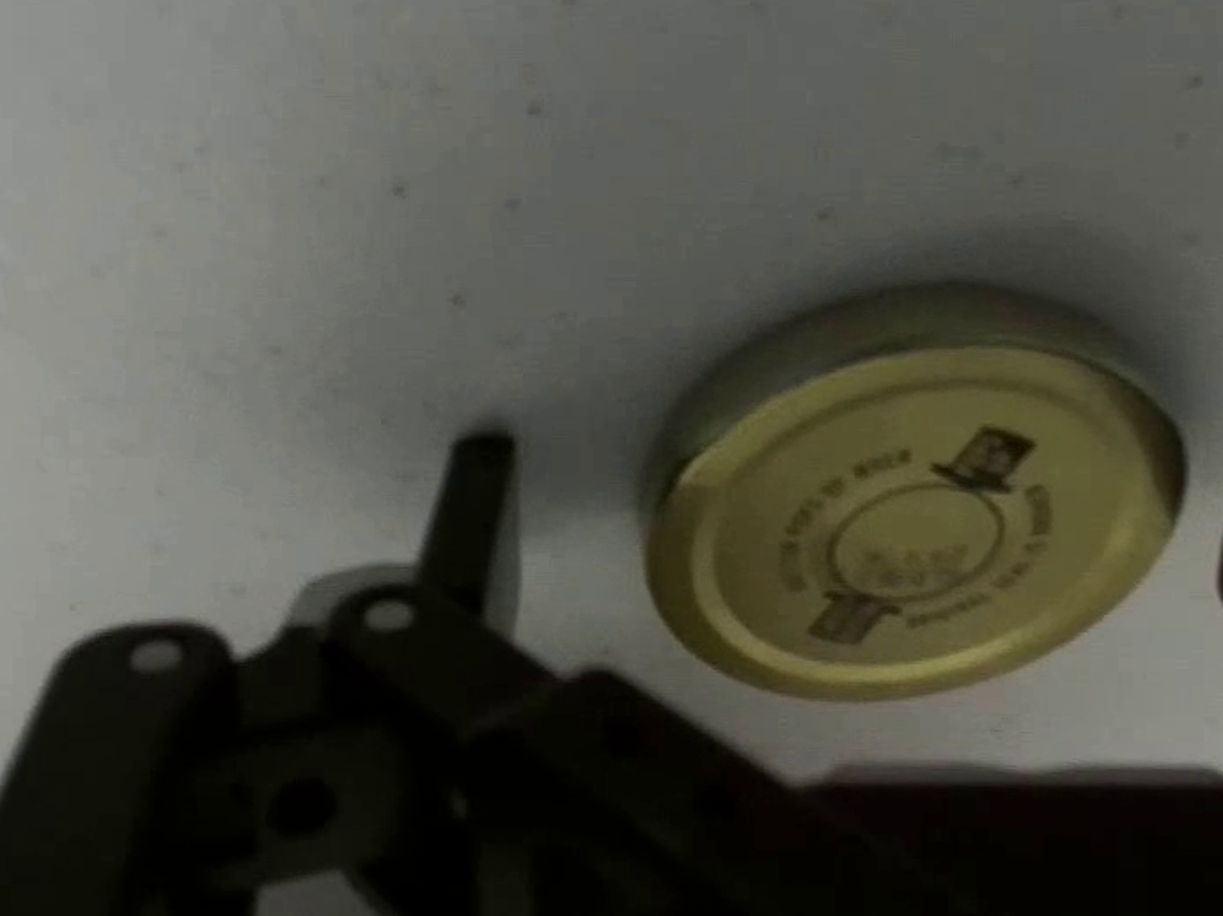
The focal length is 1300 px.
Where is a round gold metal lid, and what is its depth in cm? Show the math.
Position in the image: (915, 466)
Edge pixels: (650, 573), (1162, 413)
Size in pixels = √((1162 - 650)² + (573 - 413)²) = 536 px
True size ≈ 6.2 cm
Distance from the camera = focal length × true size / size in pixels = 1300 × 6.2 / 536 = 15.0 cm
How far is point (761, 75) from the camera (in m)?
0.125
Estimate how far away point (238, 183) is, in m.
0.127
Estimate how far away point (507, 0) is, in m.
0.117
